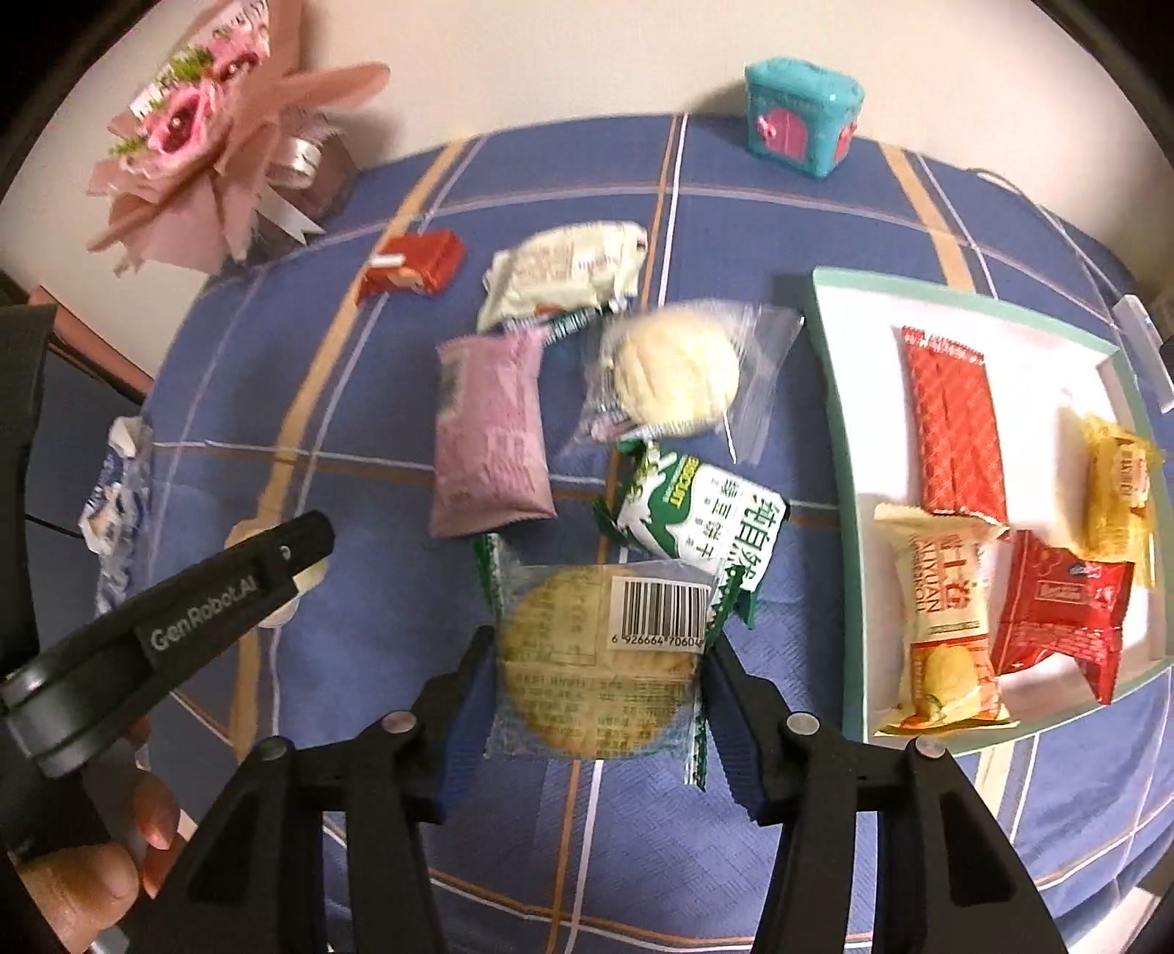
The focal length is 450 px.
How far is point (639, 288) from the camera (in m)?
0.234
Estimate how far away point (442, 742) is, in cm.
7.0
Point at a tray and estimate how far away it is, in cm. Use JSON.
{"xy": [874, 445], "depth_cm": 18.6}
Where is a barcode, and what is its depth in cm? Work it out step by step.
Position in the image: (654, 614)
Edge pixels: (610, 611), (705, 618)
Span in the image = sqrt((705 - 610)^2 + (618 - 611)^2) = 95 px
Physical span: about 2.4 cm
Depth = focal length * physical span / span in the image = 450 * 2.4 / 95 = 11.4 cm
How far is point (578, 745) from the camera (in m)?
0.100
